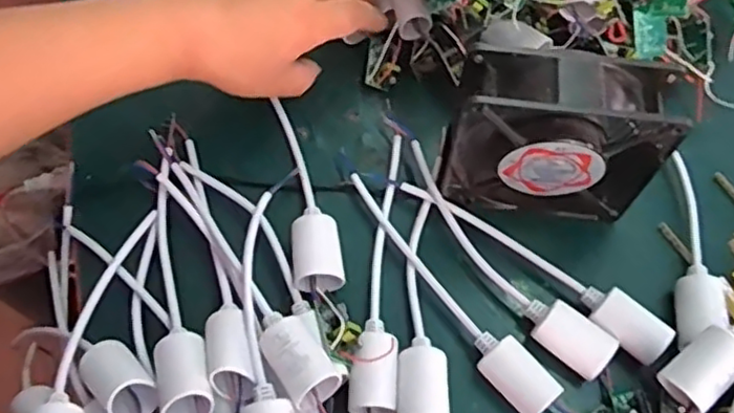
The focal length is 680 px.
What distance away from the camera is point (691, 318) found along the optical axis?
0.40 m

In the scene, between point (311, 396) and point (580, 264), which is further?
point (580, 264)

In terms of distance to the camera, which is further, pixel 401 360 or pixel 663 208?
pixel 663 208

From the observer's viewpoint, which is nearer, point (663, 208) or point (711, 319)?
point (711, 319)

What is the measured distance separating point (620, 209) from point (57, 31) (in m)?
0.35

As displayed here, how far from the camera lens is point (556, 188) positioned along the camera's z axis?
0.42m

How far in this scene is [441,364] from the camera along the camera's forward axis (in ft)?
1.26

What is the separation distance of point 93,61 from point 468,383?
284mm

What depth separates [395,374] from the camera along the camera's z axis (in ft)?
1.25

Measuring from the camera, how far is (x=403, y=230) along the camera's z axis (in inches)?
17.55

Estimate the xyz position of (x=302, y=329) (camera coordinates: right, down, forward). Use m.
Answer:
(-0.035, 0.067, 0.373)

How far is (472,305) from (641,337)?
0.10 metres

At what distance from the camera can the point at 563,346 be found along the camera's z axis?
0.40m

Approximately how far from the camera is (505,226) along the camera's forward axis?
45.4cm

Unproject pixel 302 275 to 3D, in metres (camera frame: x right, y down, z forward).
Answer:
(-0.038, 0.041, 0.405)

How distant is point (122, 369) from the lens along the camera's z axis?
377mm

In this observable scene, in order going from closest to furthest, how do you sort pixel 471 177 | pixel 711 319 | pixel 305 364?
pixel 305 364 < pixel 711 319 < pixel 471 177

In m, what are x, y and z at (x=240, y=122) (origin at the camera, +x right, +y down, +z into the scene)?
(-0.089, -0.059, 0.482)

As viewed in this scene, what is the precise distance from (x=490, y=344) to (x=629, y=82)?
16.6 centimetres

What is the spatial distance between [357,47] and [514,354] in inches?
9.90

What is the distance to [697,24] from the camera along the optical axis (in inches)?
19.09

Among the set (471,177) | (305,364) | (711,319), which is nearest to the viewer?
(305,364)

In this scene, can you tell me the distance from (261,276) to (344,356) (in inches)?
2.68
